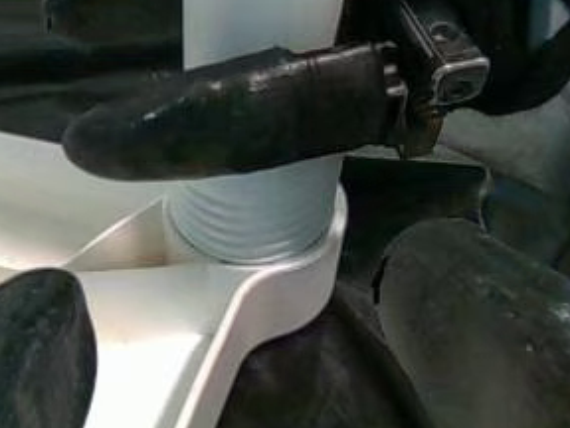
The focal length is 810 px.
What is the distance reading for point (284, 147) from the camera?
16.2cm

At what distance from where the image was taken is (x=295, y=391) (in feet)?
0.727

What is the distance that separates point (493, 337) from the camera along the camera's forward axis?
8.0 centimetres

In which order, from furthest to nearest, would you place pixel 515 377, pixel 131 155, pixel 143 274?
pixel 143 274 > pixel 131 155 > pixel 515 377

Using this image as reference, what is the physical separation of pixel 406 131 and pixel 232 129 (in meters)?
0.040

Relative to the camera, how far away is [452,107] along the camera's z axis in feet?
0.553

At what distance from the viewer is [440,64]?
157mm

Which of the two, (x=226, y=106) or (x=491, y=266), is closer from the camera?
(x=491, y=266)

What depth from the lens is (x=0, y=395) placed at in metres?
0.067

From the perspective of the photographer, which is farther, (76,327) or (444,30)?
(444,30)

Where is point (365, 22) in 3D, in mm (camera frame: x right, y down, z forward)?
(17, -40, 172)

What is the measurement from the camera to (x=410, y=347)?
0.101 meters

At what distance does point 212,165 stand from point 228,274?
2.12 inches

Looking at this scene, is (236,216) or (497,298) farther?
(236,216)

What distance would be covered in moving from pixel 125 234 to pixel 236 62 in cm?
7.4

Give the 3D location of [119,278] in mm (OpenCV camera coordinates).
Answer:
(-43, 17, 208)

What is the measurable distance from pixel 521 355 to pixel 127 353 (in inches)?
5.89

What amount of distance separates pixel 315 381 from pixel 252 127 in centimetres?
9.3

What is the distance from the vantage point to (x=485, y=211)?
0.905 ft

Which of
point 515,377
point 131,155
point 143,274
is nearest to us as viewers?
point 515,377

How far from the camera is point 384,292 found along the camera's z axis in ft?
0.355

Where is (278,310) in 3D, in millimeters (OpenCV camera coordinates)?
(-2, 26, 219)

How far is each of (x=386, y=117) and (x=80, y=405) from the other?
0.098 metres
